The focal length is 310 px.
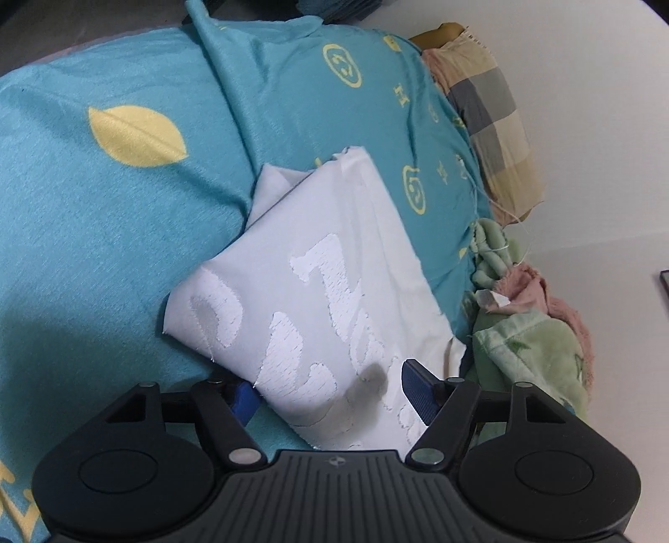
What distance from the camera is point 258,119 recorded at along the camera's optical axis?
196 millimetres

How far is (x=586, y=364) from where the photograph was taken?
499 mm

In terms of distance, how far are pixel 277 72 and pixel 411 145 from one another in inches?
11.64

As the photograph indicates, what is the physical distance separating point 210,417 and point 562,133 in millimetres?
1413

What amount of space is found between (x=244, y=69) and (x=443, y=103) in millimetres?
718

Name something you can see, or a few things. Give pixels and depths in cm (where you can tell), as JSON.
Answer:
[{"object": "teal bedsheet", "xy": [103, 216], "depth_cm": 11.5}, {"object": "folded white T-shirt", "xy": [325, 292]}, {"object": "checked pillow", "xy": [492, 116], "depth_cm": 80.5}]

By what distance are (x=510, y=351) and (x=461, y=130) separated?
64.5cm

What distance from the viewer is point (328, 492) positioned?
51mm

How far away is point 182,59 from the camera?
0.15 m

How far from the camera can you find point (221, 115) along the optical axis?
178 millimetres

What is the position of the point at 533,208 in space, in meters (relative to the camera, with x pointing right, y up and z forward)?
(0.876, 0.377, 1.166)

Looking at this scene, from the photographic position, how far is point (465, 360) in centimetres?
57.4

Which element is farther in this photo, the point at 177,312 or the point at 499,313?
the point at 499,313

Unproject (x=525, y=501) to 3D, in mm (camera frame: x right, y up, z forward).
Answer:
(36, -40, 41)

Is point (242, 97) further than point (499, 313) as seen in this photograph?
No

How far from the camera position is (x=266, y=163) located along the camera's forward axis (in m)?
0.20

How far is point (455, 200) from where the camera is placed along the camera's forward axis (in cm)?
61.1
